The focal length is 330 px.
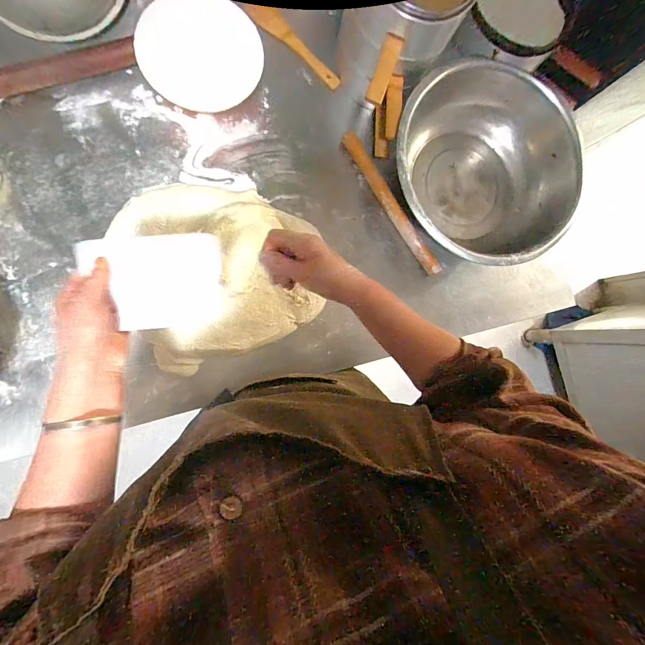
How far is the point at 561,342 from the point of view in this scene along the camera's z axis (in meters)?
1.456

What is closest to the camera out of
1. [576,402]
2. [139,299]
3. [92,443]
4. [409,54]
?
[92,443]

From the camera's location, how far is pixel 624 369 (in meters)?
1.246

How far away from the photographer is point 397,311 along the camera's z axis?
34.5cm

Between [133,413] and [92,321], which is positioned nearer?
[92,321]

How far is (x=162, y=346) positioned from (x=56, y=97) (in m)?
0.437

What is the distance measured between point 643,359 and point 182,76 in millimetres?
1548

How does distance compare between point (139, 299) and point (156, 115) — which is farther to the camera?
point (156, 115)

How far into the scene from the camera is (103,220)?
0.554 meters

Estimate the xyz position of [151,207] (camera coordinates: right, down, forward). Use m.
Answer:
(-0.265, -0.178, 0.518)

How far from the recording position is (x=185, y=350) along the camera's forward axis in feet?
1.703

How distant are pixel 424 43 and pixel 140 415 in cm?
75.5

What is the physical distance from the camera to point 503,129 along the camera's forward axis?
23.75 inches

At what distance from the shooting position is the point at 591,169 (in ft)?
6.931

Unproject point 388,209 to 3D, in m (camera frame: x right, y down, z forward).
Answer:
(0.120, -0.207, 0.609)

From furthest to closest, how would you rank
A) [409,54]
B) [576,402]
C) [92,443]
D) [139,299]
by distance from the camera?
[576,402] > [409,54] > [139,299] > [92,443]

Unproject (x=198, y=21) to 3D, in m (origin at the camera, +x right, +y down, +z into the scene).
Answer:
(-0.184, -0.445, 0.493)

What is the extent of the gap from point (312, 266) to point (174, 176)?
37.6 centimetres

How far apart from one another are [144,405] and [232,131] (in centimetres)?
49.7

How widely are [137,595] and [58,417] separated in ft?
0.662

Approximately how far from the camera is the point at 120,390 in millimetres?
329

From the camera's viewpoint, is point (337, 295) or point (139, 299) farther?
point (139, 299)

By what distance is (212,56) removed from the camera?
0.508 meters
